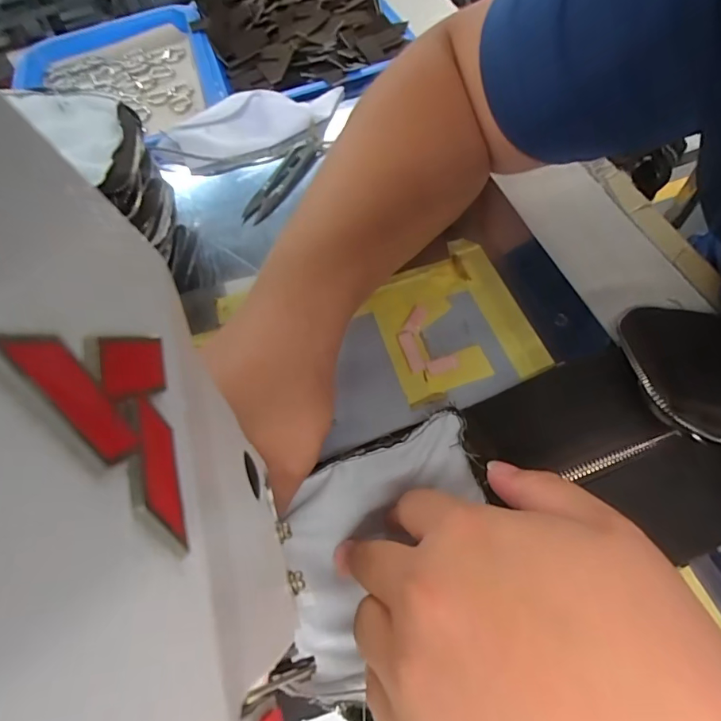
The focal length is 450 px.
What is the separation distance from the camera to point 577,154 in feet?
0.969

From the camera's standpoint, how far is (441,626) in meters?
0.138

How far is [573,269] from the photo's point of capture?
0.350m

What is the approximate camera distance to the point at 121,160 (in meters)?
0.309

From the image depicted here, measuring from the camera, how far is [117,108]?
0.326 meters

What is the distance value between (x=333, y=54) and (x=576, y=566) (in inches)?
20.13

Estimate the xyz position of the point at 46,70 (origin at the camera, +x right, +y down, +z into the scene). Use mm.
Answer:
(-385, -356, 549)

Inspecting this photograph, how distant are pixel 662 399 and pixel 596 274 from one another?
0.459 ft

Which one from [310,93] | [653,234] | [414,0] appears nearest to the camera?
[653,234]

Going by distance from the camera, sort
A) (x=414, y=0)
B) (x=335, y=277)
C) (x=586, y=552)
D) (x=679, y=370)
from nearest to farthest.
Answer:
1. (x=586, y=552)
2. (x=335, y=277)
3. (x=679, y=370)
4. (x=414, y=0)

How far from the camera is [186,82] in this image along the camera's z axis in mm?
520

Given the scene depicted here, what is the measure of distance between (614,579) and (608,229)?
0.323 m

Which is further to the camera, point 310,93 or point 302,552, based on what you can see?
point 310,93

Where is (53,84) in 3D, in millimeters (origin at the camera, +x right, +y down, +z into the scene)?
(-371, -334, 542)

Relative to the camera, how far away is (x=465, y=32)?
30.6 cm

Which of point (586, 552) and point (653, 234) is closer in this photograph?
point (586, 552)

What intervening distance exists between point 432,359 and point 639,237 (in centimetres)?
21.1

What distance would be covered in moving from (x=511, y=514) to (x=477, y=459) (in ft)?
0.228

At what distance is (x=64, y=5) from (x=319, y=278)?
2.767 m

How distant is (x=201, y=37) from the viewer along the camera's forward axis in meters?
0.518

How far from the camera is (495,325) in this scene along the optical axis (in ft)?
1.002

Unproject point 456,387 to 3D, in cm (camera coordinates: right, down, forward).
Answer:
(6.2, 1.7, 28.6)

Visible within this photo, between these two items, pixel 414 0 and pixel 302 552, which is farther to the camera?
pixel 414 0
